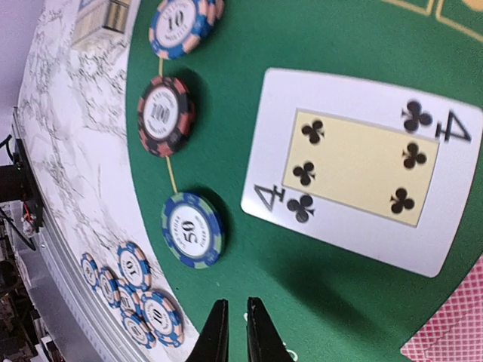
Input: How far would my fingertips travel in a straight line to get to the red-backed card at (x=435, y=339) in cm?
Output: 8.6
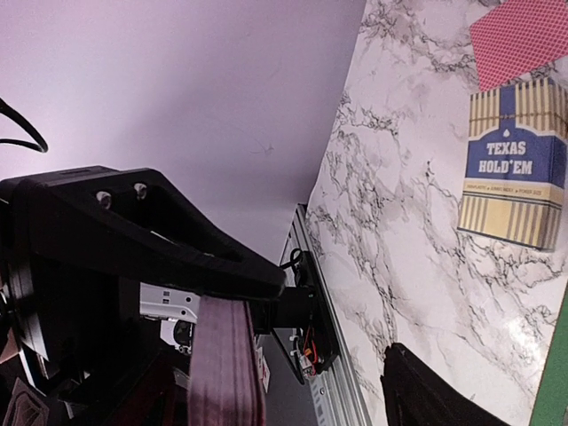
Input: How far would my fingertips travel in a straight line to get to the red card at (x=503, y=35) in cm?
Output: 23.9
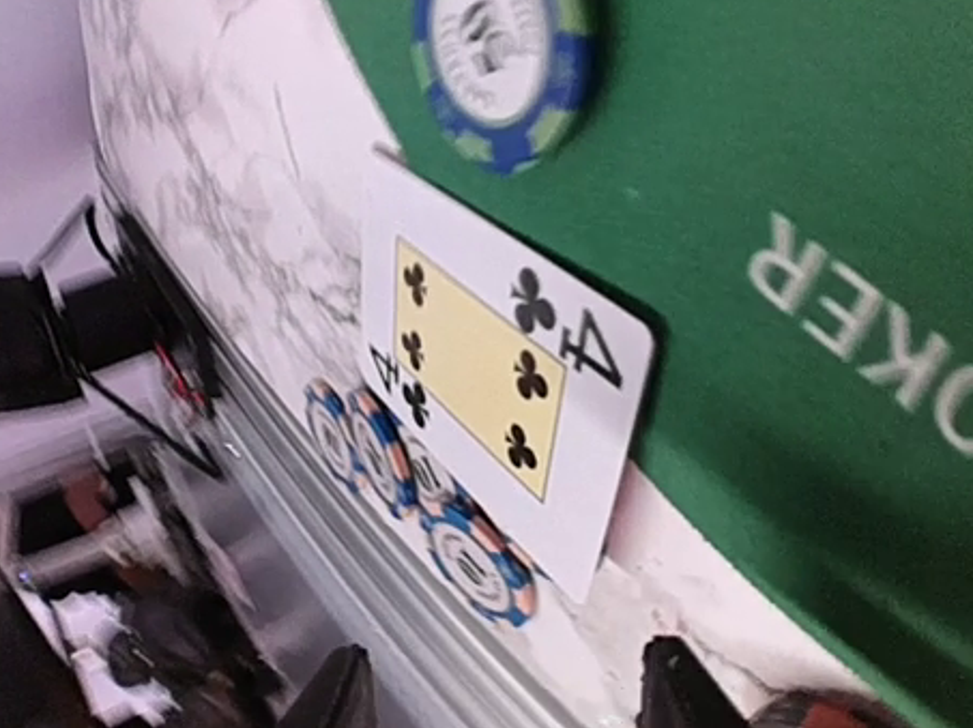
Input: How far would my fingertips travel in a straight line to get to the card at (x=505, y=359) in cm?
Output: 5.9
